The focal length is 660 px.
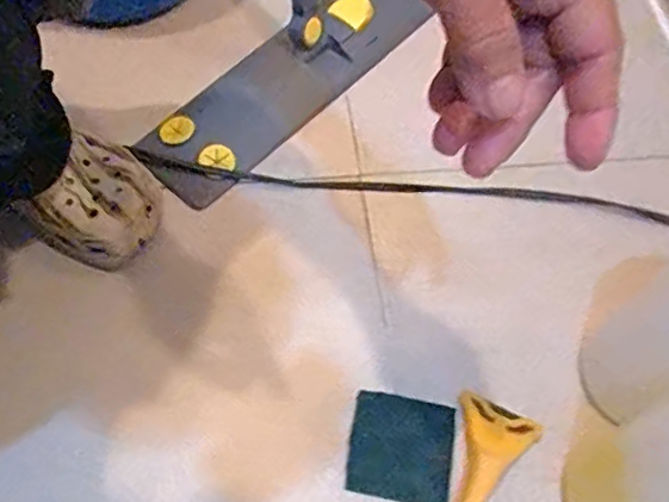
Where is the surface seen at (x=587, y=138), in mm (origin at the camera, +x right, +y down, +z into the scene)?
(86, -38, 245)

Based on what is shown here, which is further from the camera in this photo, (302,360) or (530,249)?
(530,249)

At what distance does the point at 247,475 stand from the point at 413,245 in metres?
0.242

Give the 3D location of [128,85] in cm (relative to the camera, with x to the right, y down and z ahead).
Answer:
(-19.6, -15.6, 62.6)

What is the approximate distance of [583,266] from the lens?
593mm

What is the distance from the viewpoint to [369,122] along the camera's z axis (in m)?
0.650

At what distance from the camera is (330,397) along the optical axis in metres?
0.505

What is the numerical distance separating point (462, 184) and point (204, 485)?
0.346m

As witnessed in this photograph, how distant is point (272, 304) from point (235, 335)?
40mm

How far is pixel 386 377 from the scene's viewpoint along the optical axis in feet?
1.698

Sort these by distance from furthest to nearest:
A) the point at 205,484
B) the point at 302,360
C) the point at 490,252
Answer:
the point at 490,252 → the point at 302,360 → the point at 205,484

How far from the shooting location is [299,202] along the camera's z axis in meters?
0.591

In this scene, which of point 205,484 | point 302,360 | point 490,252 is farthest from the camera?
point 490,252

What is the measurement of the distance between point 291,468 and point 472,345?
0.578ft

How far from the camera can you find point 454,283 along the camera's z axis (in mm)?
573

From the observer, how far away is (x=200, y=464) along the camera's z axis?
0.472 meters

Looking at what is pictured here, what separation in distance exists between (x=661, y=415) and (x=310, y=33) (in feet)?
1.441

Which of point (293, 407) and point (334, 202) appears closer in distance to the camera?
point (293, 407)

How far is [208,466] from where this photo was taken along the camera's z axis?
0.472 metres

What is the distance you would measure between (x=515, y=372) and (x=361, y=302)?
13.2cm

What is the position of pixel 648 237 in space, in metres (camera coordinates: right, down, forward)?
(0.264, -0.009, 0.603)

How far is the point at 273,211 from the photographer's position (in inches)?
22.89

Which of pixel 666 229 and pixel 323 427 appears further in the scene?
pixel 666 229
